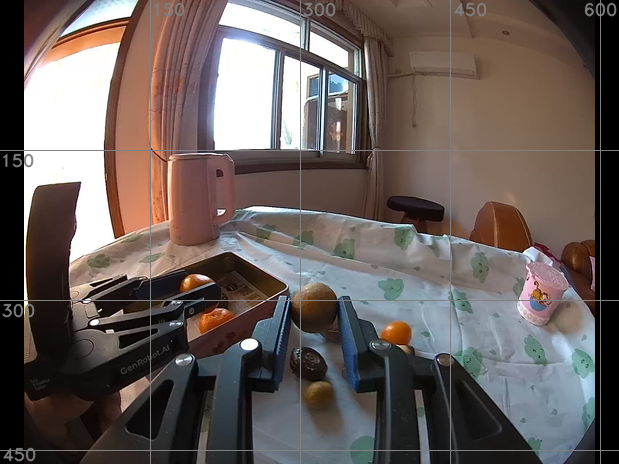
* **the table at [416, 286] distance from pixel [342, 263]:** 0.14 metres
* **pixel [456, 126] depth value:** 1.71 metres
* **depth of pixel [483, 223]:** 1.26 metres
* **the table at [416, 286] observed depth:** 0.34 metres
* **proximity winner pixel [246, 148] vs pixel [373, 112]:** pixel [246, 148]
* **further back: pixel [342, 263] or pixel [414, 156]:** pixel [414, 156]
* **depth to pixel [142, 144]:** 0.75 metres
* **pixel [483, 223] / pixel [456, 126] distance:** 1.24 metres
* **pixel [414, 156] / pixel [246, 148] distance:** 1.84 metres
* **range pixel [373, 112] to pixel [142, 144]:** 2.11 metres
